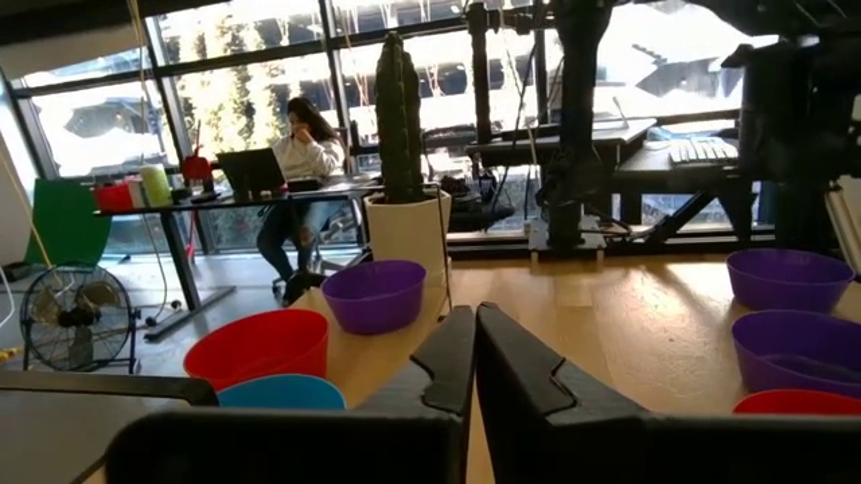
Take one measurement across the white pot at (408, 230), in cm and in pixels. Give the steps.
Real span ≈ 11.3 cm
Opposite edges: (370, 232), (444, 238)
Apparent span = √((444 − 370)² + (238 − 232)²) = 74 px
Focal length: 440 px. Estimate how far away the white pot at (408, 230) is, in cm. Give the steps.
Depth = focal length × real span ÷ apparent span = 440 × 11.3 ÷ 74 = 67.2 cm
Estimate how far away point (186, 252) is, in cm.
269.4
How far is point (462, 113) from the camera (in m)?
3.233
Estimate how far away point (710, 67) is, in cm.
278.5
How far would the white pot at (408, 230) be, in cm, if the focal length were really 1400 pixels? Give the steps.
Depth = focal length × real span ÷ apparent span = 1400 × 11.3 ÷ 74 = 213.8 cm
